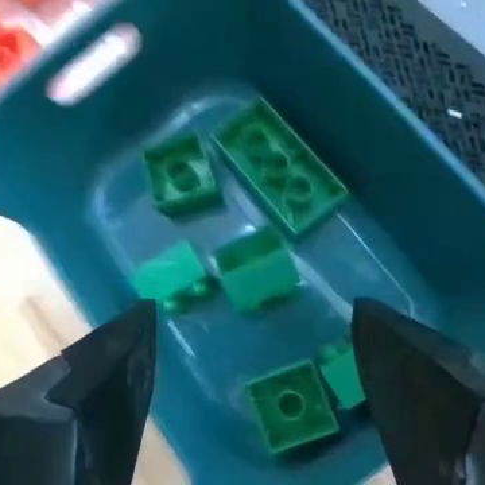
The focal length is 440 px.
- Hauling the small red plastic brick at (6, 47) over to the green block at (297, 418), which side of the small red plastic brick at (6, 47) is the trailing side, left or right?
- Left
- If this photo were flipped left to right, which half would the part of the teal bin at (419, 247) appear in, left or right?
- Left
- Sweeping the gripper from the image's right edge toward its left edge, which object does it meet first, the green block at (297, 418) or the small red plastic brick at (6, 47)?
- The green block
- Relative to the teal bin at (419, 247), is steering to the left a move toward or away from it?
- Away from
